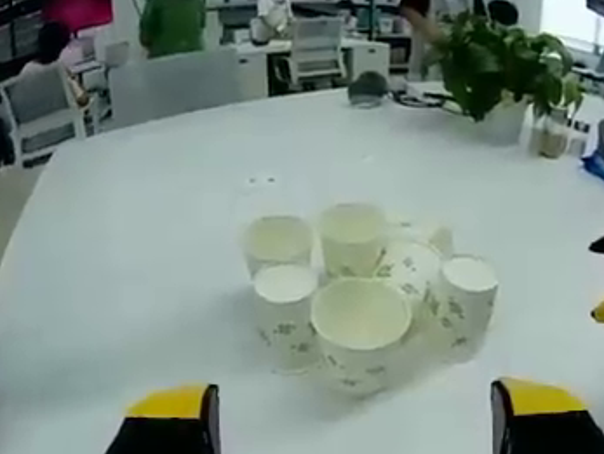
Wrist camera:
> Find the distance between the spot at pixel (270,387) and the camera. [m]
0.305
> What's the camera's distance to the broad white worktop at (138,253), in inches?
18.9
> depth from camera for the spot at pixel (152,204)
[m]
0.596
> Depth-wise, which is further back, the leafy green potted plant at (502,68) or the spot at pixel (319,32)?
spot at pixel (319,32)
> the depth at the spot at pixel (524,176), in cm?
62.1
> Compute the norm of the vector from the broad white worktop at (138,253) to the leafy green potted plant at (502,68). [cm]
78.5
